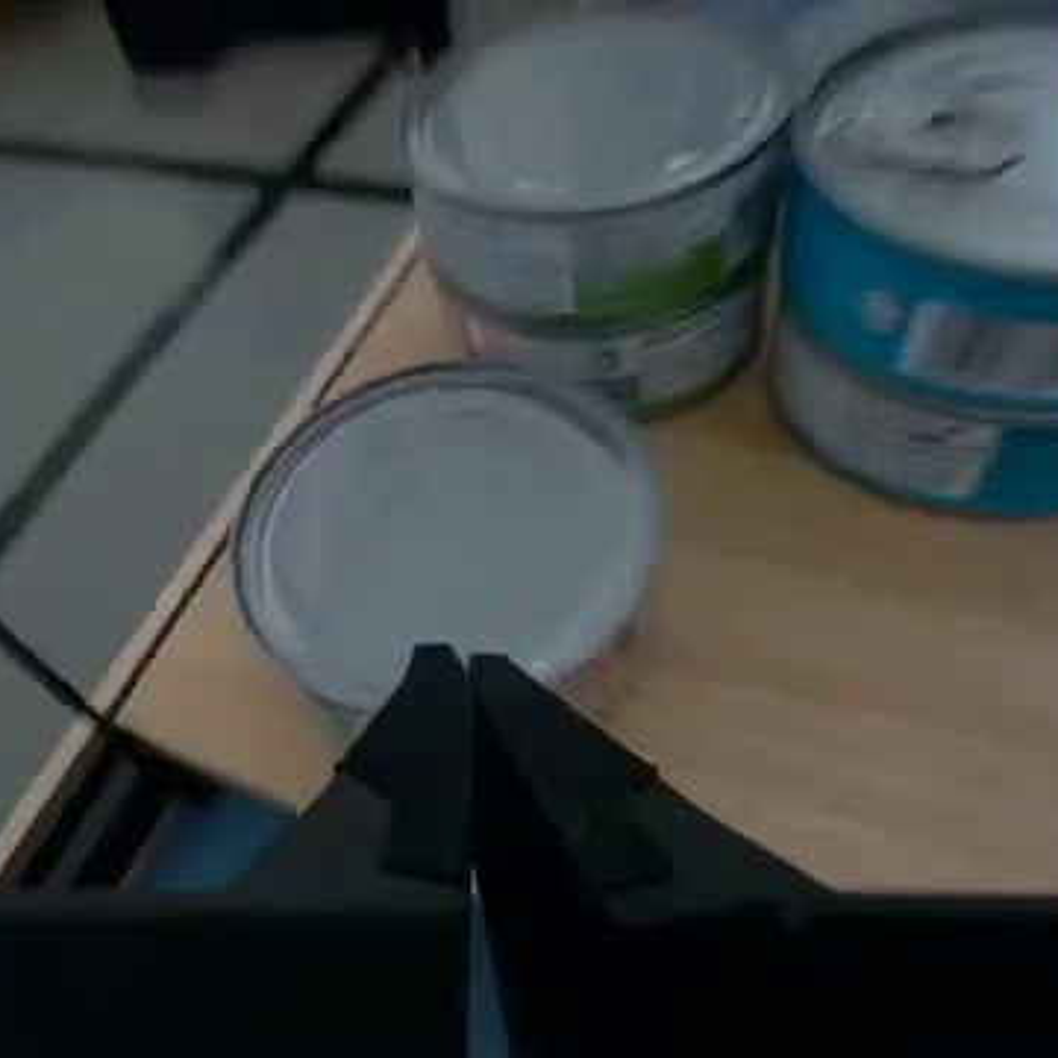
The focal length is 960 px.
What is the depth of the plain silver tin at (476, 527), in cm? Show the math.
Physical size ≈ 8.6 cm
Opposite edges: (233, 565), (663, 499)
Size in the image = sqrt((663 - 233)^2 + (565 - 499)^2) = 435 px
Depth = focal length * physical size / size in the image = 960 * 8.6 / 435 = 19.0 cm
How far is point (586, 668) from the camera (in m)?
0.171
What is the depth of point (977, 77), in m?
0.189
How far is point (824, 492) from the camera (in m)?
0.214
